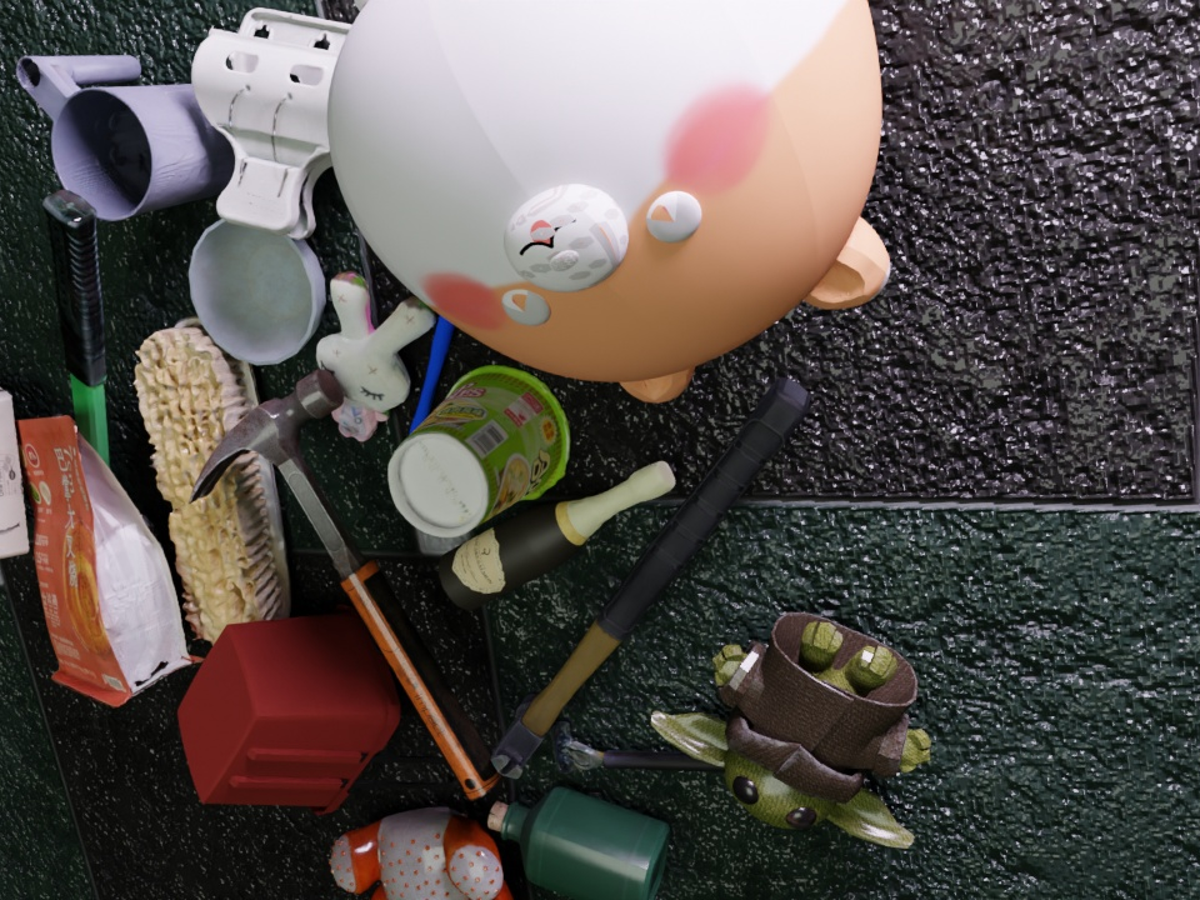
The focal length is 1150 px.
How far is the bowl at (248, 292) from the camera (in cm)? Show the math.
Edges: (254, 227), (254, 365)
Physical size parallel to the image plane: about 9.8 cm
Size in the image = 365 - 227 = 138 px
Distance = focal length * physical size / size in the image = 1150 * 9.8 / 138 = 81.7 cm
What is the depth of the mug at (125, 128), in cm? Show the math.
Edges: (18, 62), (227, 183)
Physical size parallel to the image plane: about 16.4 cm
Size in the image = sqrt((227 - 18)^2 + (183 - 62)^2) = 241 px
Distance = focal length * physical size / size in the image = 1150 * 16.4 / 241 = 78.3 cm
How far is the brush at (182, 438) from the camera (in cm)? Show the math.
Edges: (180, 321), (247, 621)
Physical size parallel to the image plane: about 23.8 cm
Size in the image = sqrt((247 - 180)^2 + (621 - 321)^2) = 307 px
Distance = focal length * physical size / size in the image = 1150 * 23.8 / 307 = 89.2 cm
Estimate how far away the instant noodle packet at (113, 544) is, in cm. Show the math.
Edges: (69, 417), (115, 707)
Physical size parallel to the image plane: about 23.5 cm
Size in the image = sqrt((115 - 69)^2 + (707 - 417)^2) = 294 px
Distance = focal length * physical size / size in the image = 1150 * 23.5 / 294 = 91.9 cm
